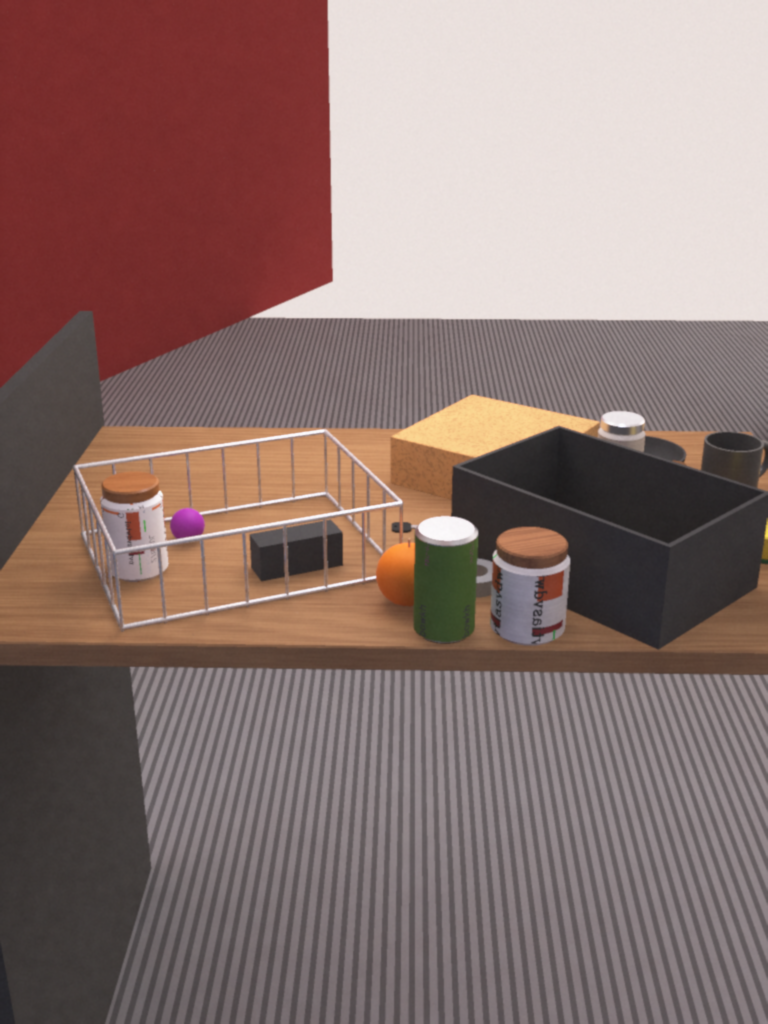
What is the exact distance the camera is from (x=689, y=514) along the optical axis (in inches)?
54.19

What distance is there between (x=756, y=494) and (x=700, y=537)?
0.14 m

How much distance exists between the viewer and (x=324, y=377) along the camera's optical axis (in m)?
4.99

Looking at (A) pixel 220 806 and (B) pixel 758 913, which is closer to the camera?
(B) pixel 758 913

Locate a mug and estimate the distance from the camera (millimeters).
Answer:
(735, 456), 1518 millimeters

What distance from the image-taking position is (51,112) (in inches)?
172.84

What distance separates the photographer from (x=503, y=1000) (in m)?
1.93

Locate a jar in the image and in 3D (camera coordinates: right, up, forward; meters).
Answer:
(529, 586), at (0.149, -0.076, 1.190)

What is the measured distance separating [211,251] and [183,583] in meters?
4.38

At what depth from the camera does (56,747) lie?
5.279 ft

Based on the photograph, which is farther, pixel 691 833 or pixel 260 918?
pixel 691 833

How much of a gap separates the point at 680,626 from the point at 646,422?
3349mm

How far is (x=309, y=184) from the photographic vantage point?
20.262 ft

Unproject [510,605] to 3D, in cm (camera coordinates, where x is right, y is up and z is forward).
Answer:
(13.2, -9.7, 120.7)

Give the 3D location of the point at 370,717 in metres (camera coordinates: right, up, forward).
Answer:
(-0.031, -0.474, 2.675)

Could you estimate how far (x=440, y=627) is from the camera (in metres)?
1.22

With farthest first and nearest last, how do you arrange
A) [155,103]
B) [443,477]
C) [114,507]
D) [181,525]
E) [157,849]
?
[155,103]
[157,849]
[443,477]
[181,525]
[114,507]

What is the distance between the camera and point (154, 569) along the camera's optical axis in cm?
135.3

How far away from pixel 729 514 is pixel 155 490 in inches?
25.12
